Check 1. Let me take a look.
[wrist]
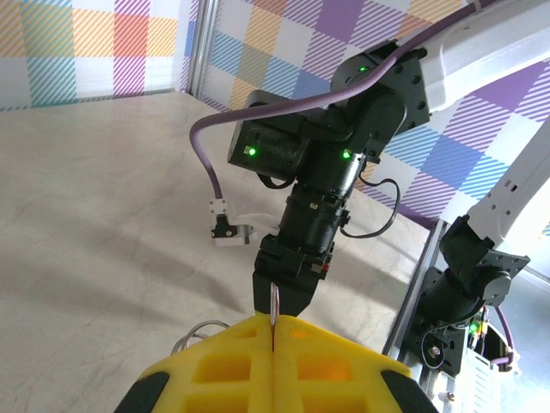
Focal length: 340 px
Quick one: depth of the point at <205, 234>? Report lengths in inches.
About 18.9 in from the camera.
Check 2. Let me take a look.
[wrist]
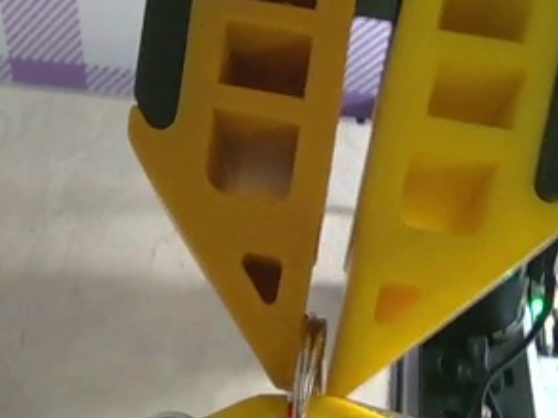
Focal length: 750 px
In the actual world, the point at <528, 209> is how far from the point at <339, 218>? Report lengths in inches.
Close to 20.9 in.
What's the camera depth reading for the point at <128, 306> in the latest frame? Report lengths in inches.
21.1 in or so.
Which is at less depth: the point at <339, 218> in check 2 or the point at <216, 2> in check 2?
The point at <216, 2> in check 2.
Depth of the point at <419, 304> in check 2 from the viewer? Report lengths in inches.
3.6 in, roughly.
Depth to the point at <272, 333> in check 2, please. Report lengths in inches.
Its depth is about 3.6 in.
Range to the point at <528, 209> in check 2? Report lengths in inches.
3.5 in.
